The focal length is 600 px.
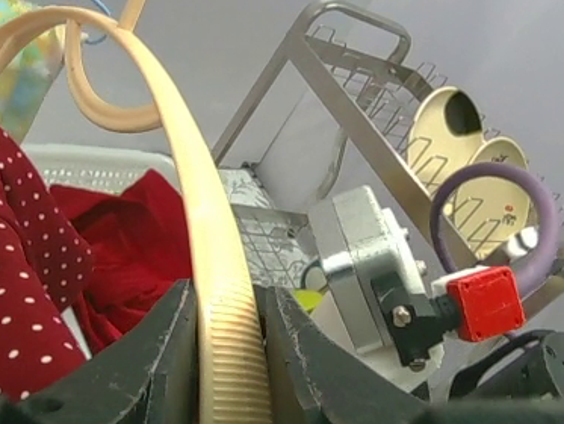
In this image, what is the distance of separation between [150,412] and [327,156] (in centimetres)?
103.4

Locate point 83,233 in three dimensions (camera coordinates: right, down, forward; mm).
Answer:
(-223, 25, 651)

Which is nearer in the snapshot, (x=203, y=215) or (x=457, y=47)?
(x=203, y=215)

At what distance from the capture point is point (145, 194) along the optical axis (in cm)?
73.5

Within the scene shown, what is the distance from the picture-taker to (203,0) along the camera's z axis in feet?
2.82

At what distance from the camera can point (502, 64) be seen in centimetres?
87.3

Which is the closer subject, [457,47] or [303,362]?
[303,362]

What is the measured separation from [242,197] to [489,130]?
1.432 ft

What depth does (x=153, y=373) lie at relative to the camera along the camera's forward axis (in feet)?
0.28

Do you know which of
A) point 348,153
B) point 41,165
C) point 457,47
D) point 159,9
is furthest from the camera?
point 348,153

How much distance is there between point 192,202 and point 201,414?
0.06m

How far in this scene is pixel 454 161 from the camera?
730 millimetres

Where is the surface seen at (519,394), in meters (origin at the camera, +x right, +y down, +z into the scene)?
(0.084, 0.065, 0.215)

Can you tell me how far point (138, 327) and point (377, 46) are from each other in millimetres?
901

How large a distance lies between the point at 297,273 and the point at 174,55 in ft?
1.33

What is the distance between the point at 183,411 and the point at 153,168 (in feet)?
2.55

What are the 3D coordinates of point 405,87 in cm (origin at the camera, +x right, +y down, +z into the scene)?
(17.9, -18.2, 88.4)

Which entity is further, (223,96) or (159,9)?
(223,96)

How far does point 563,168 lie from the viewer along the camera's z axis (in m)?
0.82

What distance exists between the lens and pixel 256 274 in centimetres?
94.2

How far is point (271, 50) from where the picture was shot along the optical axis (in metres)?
1.00

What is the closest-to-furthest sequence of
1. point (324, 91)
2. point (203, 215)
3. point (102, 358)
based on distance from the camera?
point (102, 358), point (203, 215), point (324, 91)

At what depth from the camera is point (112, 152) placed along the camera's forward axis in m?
0.81
